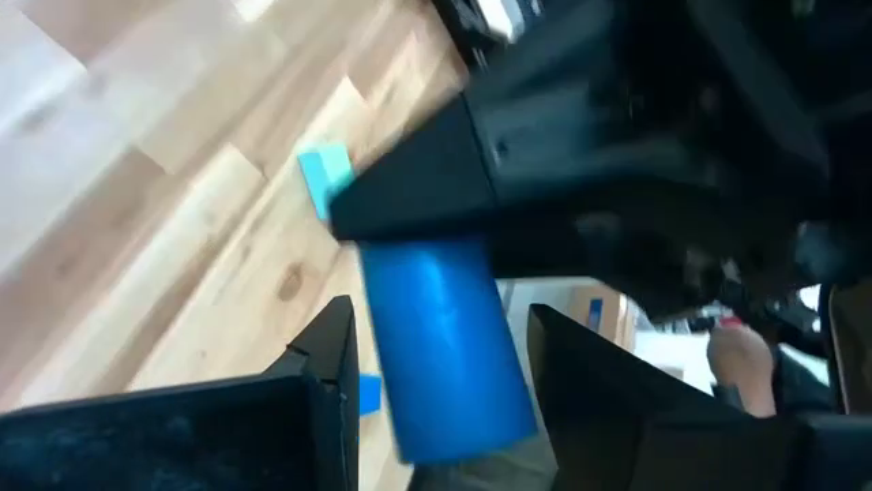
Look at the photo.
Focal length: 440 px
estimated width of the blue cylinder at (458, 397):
2.8 cm.
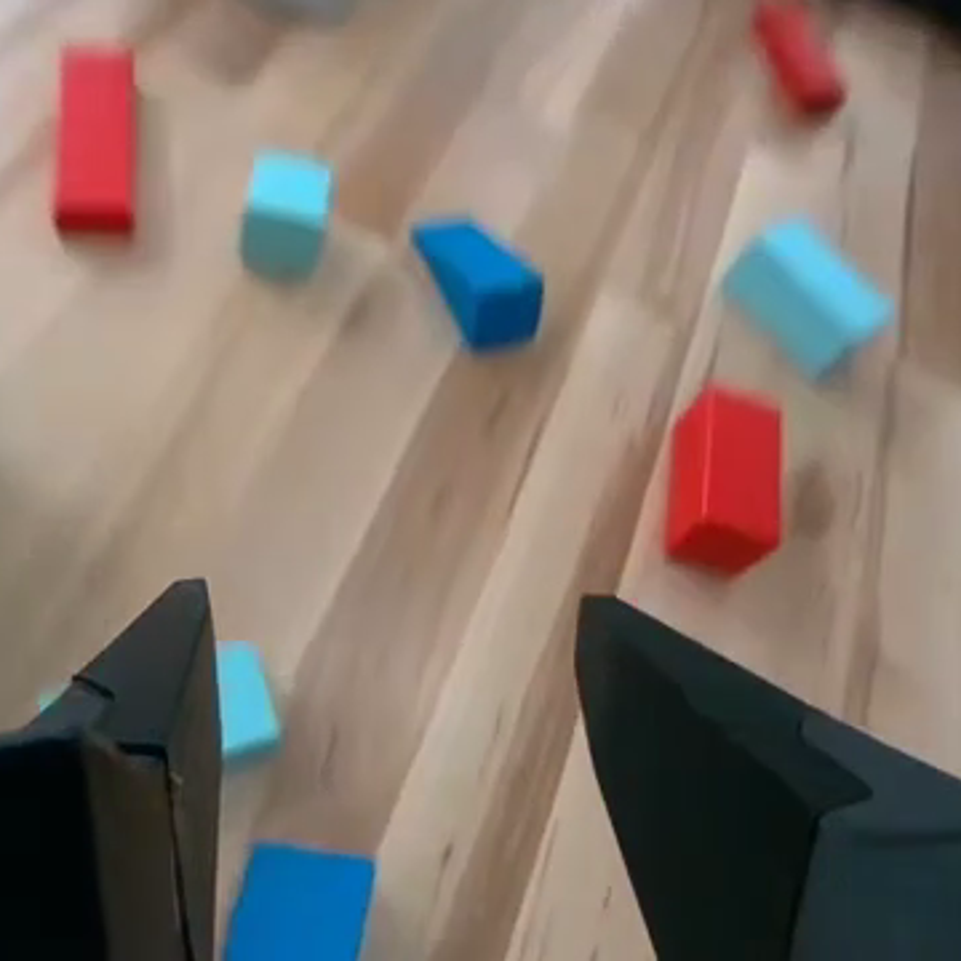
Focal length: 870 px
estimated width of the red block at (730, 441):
3.9 cm.
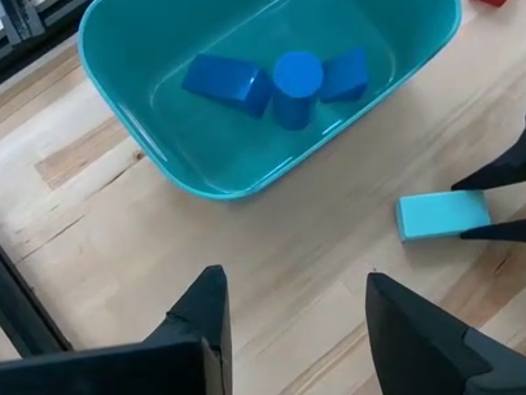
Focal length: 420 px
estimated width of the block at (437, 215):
3.0 cm.
